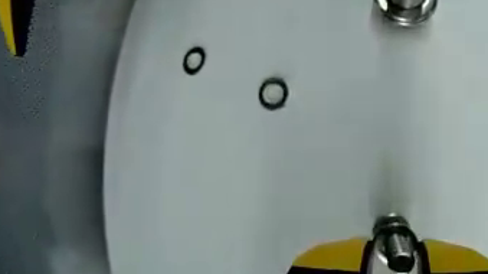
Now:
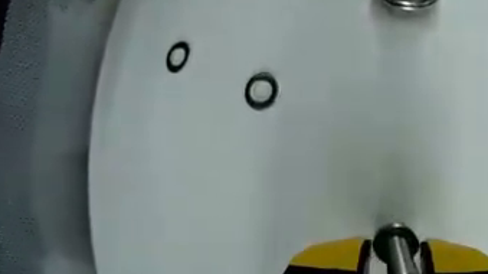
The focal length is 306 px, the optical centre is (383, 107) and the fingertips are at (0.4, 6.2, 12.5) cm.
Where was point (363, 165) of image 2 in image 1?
[363, 163]
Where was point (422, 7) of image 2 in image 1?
[416, 23]
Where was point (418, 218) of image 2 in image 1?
[415, 219]
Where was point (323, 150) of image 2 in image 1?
[327, 148]
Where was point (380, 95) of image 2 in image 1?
[379, 100]
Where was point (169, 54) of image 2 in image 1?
[185, 58]
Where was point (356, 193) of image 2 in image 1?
[356, 189]
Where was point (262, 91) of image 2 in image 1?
[274, 93]
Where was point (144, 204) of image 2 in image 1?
[159, 197]
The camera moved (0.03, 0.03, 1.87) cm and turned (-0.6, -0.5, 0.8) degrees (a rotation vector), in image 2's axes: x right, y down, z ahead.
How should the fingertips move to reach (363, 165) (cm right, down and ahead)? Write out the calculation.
In image 1: (363, 163)
Lens distortion: small
Without the rotation = (363, 163) rotated by (0.6, 0.5, -0.8) degrees = (366, 160)
Shift in y = 160 − 165 = -5 px, too small to triangulate
Depth ≈ 13.7 cm
Right of the camera = (x − centre x) × depth / focal length = (363 − 383) × 13.7 / 306 = -0.9 cm
Down from the camera = (y − centre y) × depth / focal length = (165 − 107) × 13.7 / 306 = 2.6 cm
Offset = (right, down, depth) − fingertips = (-0.9, 2.6, 13.7) − (0.4, 6.2, 12.5) = (-1.3, -3.6, 1.2) cm
Would the fingertips close on that exact spot? no
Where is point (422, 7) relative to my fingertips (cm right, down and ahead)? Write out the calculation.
In image 1: (416, 23)
Lens distortion: too large to triangulate
Depth ≈ 14.2 cm
Right of the camera ≈ 1.9 cm
Down from the camera ≈ -4.8 cm
Offset = (right, down, depth) − fingertips = (1.9, -4.8, 14.2) − (0.4, 6.2, 12.5) = (1.5, -11.0, 1.7) cm
Would the fingertips close on that exact spot? no
